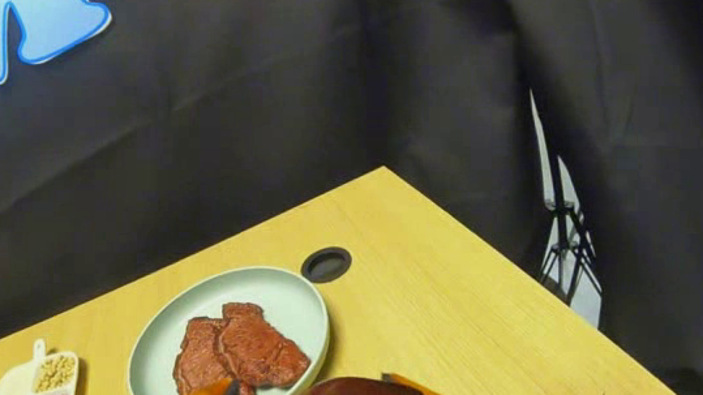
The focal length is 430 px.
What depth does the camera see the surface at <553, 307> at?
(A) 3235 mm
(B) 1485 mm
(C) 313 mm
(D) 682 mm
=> (C) 313 mm
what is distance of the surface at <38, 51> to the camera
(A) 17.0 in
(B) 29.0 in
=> (A) 17.0 in
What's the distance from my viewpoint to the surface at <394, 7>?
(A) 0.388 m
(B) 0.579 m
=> (B) 0.579 m
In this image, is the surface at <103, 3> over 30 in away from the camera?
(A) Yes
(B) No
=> (B) No
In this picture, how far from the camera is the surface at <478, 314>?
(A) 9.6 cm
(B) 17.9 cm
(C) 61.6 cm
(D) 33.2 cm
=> (D) 33.2 cm
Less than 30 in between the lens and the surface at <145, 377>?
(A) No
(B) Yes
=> (B) Yes
